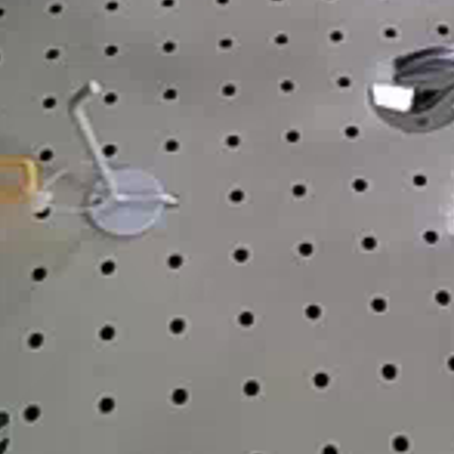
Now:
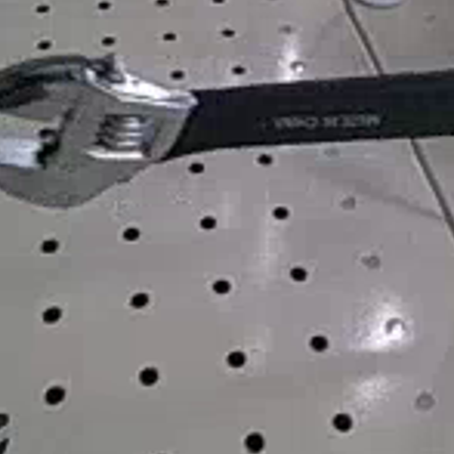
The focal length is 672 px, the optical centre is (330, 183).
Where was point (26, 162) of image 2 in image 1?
[405, 107]
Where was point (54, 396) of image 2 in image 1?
[364, 242]
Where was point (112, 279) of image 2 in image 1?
[397, 161]
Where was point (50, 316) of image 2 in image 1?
[355, 184]
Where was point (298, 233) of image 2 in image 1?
out of view
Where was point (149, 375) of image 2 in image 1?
[427, 234]
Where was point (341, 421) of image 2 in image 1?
out of view
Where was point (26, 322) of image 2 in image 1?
[341, 188]
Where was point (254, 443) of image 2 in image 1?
out of view
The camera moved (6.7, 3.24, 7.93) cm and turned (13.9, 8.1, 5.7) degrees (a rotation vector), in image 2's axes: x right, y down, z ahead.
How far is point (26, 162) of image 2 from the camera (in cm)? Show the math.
Match in image 1: (405, 107)
Lens distortion: small
Without the rotation = (405, 107) rotated by (-13.9, -8.1, -5.7) degrees = (310, 268)
Shift in x = 310 - 26 = 284 px
Pixels from centre = 310 - 330 = -20 px
Depth = (focal length * move right - pixels from centre * move ahead) / shift = (672 * 6.7 - (-20) * 7.93) / 284 = (4502.4 - (-158.6)) / 284 = 4661 / 284 = 16.4 cm
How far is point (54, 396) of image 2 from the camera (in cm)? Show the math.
Match in image 1: (364, 242)
Lens distortion: small
Without the rotation = (364, 242) rotated by (-13.9, -8.1, -5.7) degrees = (282, 415)
Shift in x = 282 - 54 = 228 px
Pixels from centre = 282 - 330 = -48 px
Depth = (focal length * move right - pixels from centre * move ahead) / shift = (672 * 6.7 - (-48) * 7.93) / 228 = (4502.4 - (-380.64)) / 228 = 4883.04 / 228 = 21.4 cm
